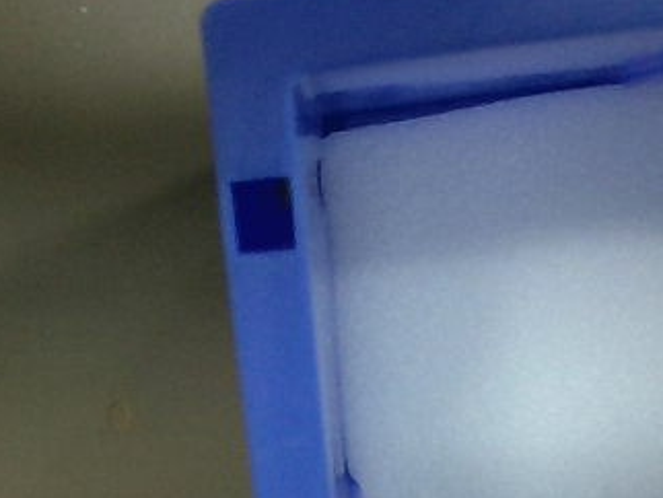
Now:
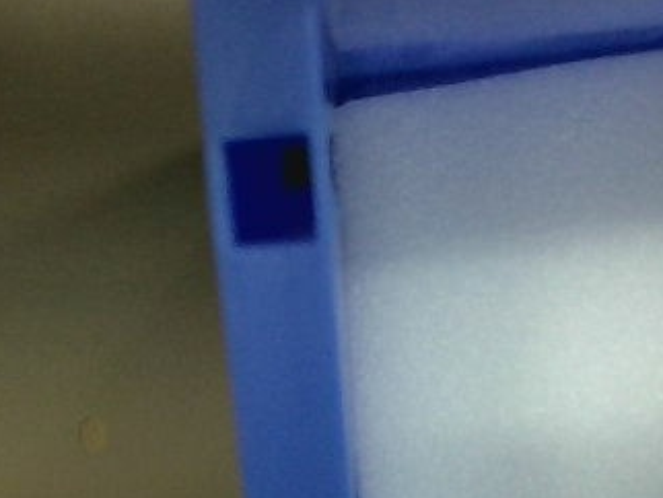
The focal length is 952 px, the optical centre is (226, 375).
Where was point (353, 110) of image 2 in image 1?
[337, 140]
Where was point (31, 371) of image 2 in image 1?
[67, 361]
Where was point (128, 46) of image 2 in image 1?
[148, 86]
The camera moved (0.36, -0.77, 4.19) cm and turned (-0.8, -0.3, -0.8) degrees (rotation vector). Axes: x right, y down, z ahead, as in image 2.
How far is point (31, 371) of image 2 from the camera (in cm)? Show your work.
In image 1: (67, 361)
Lens distortion: small
Without the rotation = (67, 361) rotated by (0.8, 0.3, 0.8) degrees = (72, 346)
Disparity in x = 72 - 31 = 41 px
Pixels from centre = 72 - 226 = -154 px
Depth = (focal length · move right - pixels from centre · move ahead) / disparity = (952 · 0.36 - (-154) · 4.19) / 41 = (342.72 - (-645.26)) / 41 = 987.98 / 41 = 24.1 cm
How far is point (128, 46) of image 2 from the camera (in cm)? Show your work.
In image 1: (148, 86)
Lens distortion: small
Without the rotation = (148, 86) rotated by (0.8, 0.3, 0.8) degrees = (157, 71)
Disparity in x = 157 - 128 = 29 px
Pixels from centre = 157 - 226 = -69 px
Depth = (focal length · move right - pixels from centre · move ahead) / disparity = (952 · 0.36 - (-69) · 4.19) / 29 = (342.72 - (-289.11)) / 29 = 631.83 / 29 = 21.8 cm
